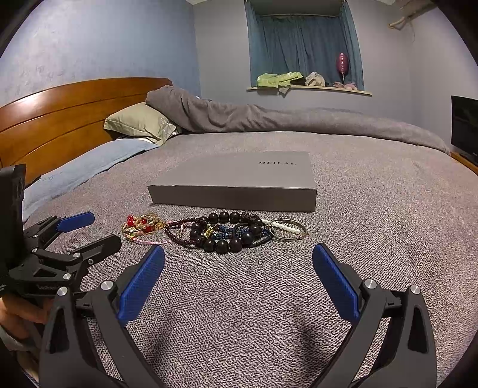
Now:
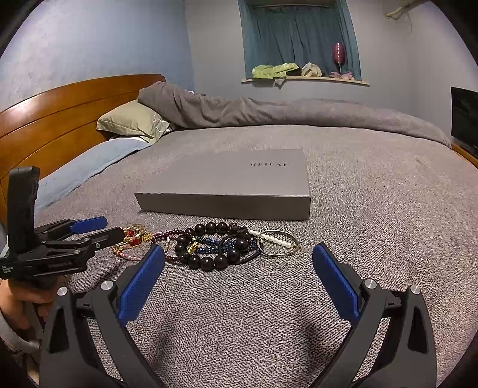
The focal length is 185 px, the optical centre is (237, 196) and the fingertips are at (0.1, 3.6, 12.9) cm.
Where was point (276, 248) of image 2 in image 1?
[286, 234]
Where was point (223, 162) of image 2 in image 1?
[233, 161]
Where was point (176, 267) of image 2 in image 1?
[191, 250]
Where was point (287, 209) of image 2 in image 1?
[295, 201]
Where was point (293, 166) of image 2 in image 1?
[300, 165]
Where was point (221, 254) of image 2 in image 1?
[235, 238]
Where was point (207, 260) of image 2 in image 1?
[223, 243]
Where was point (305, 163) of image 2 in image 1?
[310, 164]
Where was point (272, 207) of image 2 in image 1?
[281, 199]
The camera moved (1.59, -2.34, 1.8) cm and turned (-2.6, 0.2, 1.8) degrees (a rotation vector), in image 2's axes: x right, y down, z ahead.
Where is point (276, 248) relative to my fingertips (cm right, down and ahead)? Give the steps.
In image 1: (286, 234)
Lens distortion: small
With the camera's turn undone = (286, 234) rotated by (2.6, -0.2, -1.8) degrees = (286, 224)
Shift in y = 224 - 248 = -24 px
Pixels from centre = 224 - 196 = 28 px
Depth = (focal length * move down - pixels from centre * move ahead) / shift = (185 * (-2.34) - 28 * 1.8) / (-24) = (-432.9 - 50.4) / (-24) = -483.3 / (-24) = 20.1 cm
Right of the camera ≈ 4.5 cm
Down from the camera ≈ 6.0 cm
From the fingertips = (right, down, depth) - fingertips = (4.5, 6.0, 20.1) - (0.1, 3.6, 12.9) = (4.4, 2.4, 7.2) cm
Would closing now pinch that exact spot? no
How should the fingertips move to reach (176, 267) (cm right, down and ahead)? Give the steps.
In image 1: (191, 250)
Lens distortion: too large to triangulate
Depth by eye ≈ 18.2 cm
Right of the camera ≈ -6.6 cm
Down from the camera ≈ 7.7 cm
From the fingertips = (right, down, depth) - fingertips = (-6.6, 7.7, 18.2) - (0.1, 3.6, 12.9) = (-6.7, 4.1, 5.3) cm
Would closing now pinch that exact spot? no
